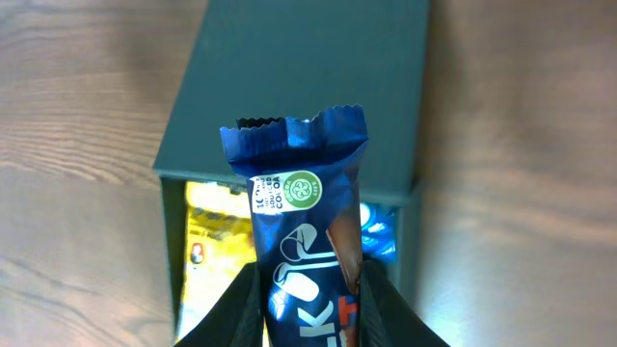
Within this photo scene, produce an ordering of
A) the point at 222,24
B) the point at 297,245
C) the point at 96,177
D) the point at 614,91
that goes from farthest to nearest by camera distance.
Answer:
1. the point at 96,177
2. the point at 222,24
3. the point at 614,91
4. the point at 297,245

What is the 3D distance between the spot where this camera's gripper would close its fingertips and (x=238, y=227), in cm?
16.8

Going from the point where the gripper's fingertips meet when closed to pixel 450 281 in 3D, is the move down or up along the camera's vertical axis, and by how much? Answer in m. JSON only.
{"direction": "down", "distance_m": 0.052}

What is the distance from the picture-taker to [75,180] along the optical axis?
45.2cm

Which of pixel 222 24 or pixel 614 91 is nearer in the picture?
pixel 614 91

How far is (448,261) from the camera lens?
0.803 ft

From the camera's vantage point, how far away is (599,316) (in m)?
0.21

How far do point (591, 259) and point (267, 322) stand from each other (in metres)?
0.23

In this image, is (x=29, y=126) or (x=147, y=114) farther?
(x=29, y=126)

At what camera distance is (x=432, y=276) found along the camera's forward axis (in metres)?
0.25

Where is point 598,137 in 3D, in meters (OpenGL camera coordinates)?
(0.182, 0.022, -0.193)

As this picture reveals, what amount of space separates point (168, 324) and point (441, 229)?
372mm

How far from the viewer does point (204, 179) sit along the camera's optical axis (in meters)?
0.23

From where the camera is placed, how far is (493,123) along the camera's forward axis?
0.22 m

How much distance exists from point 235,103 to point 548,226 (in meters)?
0.24

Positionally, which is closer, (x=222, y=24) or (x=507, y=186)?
(x=507, y=186)

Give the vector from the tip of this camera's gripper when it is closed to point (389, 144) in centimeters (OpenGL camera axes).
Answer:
(4.8, 5.1, -8.4)

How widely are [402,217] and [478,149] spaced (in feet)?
0.25

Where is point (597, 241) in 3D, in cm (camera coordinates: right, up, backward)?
(19.0, -4.5, -20.2)

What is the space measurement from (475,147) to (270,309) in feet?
0.66

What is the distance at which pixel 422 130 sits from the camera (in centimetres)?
23.7

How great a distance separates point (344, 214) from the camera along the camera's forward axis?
0.259 ft

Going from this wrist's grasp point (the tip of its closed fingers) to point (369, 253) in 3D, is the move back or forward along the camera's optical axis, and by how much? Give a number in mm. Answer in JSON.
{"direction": "forward", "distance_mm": 134}

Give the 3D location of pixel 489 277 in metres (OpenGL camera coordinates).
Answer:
(0.138, -0.079, -0.234)

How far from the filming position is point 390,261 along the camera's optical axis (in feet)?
0.73

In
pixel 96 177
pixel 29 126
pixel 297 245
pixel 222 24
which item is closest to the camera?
pixel 297 245

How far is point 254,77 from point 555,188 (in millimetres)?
224
